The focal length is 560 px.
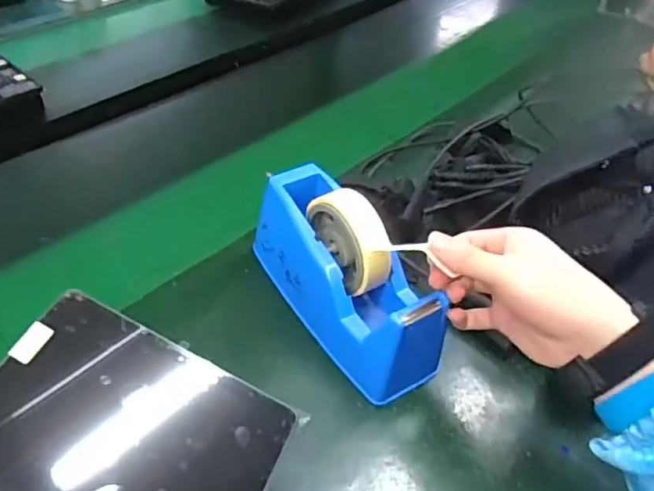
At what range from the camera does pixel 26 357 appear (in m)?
0.31

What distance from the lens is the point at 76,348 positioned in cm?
32.0

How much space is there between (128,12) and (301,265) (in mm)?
830

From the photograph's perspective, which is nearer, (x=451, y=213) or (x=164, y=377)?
(x=164, y=377)

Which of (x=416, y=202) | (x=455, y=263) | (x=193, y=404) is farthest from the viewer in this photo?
(x=416, y=202)

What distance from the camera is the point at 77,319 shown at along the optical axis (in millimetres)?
328

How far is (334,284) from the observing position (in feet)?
1.46

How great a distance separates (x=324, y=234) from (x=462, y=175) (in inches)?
8.33

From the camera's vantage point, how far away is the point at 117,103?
2.597 ft

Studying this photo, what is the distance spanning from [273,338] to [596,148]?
336 millimetres

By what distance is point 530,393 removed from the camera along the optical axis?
468mm

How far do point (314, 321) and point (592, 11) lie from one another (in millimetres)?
942

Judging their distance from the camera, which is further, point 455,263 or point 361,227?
point 361,227

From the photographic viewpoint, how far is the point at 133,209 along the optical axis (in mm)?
594

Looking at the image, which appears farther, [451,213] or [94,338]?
[451,213]

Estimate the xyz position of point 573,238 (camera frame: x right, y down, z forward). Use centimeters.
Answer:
(22.2, -0.6, 51.8)

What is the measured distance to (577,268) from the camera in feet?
1.21

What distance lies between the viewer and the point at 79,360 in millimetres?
317

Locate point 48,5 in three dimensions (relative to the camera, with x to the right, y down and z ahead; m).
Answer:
(-0.522, -0.449, 1.006)

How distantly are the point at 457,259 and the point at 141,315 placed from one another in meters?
0.28

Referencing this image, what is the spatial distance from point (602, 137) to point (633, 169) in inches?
1.49

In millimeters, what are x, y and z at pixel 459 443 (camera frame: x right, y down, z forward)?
(102, 154, 441)

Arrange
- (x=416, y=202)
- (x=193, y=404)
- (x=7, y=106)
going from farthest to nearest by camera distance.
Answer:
(x=7, y=106) > (x=416, y=202) > (x=193, y=404)
